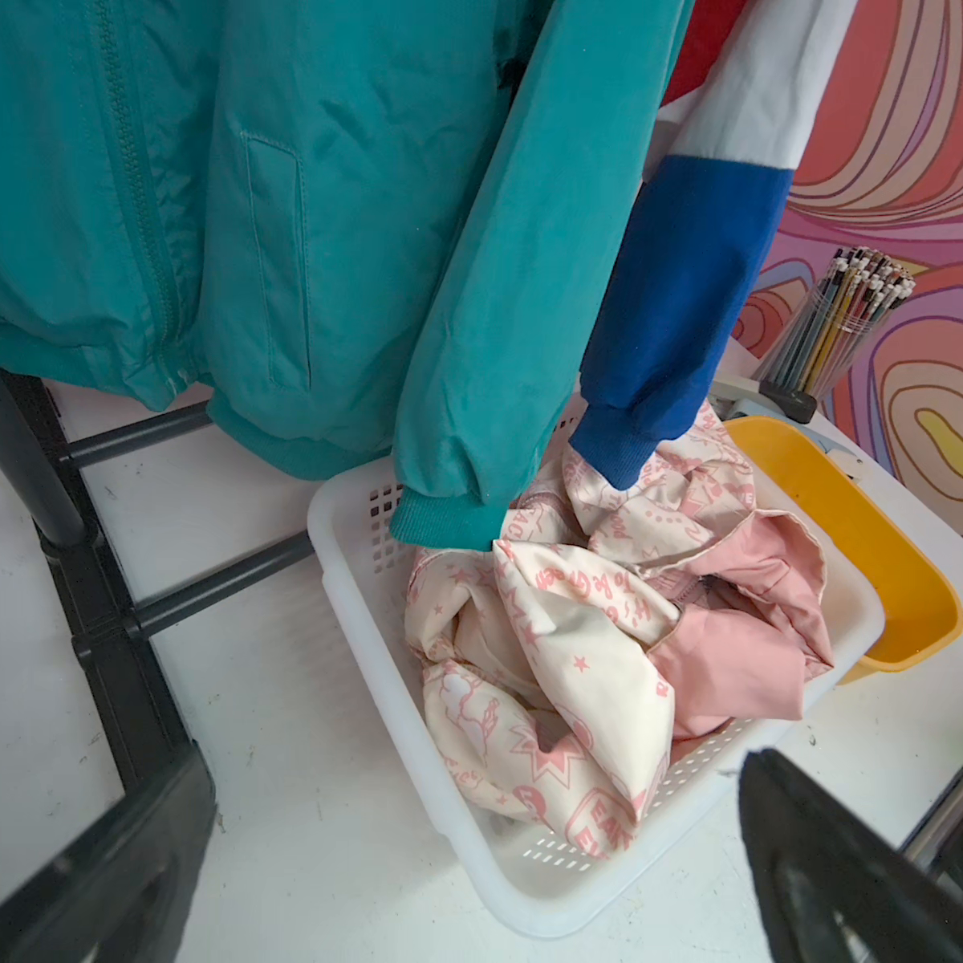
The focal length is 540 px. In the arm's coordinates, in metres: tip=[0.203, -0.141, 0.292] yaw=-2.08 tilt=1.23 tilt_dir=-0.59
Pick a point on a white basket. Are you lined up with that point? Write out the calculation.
White basket: pixel (541, 884)
Going straight down, the gripper lands at: (355, 938)
Error right in the picture ≈ 0.075 m
Error up in the picture ≈ 0.011 m
Picture right, in the arm's axes = (cos(yaw), sin(yaw)) = (cos(-2.08), sin(-2.08)) = (-0.487, -0.873)
Picture up, in the arm's axes = (-sin(yaw), cos(yaw)) = (0.873, -0.487)
Move = error right * picture right + error up * picture up = 0.075 * (-0.487, -0.873) + 0.011 * (0.873, -0.487) = (-0.027, -0.071) m
New position = tip + move = (0.203, -0.141) + (-0.027, -0.071) = (0.176, -0.212) m
Distance to move = sqrt((-0.027)^2 + (-0.071)^2) = 0.076 m
Lined up (within 0.02 m)? 0.076 >= 0.02, so no
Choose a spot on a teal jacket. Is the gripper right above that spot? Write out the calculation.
Teal jacket: pixel (263, 198)
Going straight down, the gripper lands at: (355, 938)
Error right in the picture ≈ -0.084 m
Error up in the picture ≈ 0.194 m
Picture right, in the arm's axes = (cos(yaw), sin(yaw)) = (cos(-2.08), sin(-2.08)) = (-0.487, -0.873)
Picture up, in the arm's axes = (-sin(yaw), cos(yaw)) = (0.873, -0.487)
Move = error right * picture right + error up * picture up = -0.084 * (-0.487, -0.873) + 0.194 * (0.873, -0.487) = (0.210, -0.021) m
New position = tip + move = (0.203, -0.141) + (0.210, -0.021) = (0.413, -0.162) m
Distance to move = sqrt(0.210^2 + (-0.021)^2) = 0.211 m
Lined up (within 0.02 m)? 0.211 >= 0.02, so no
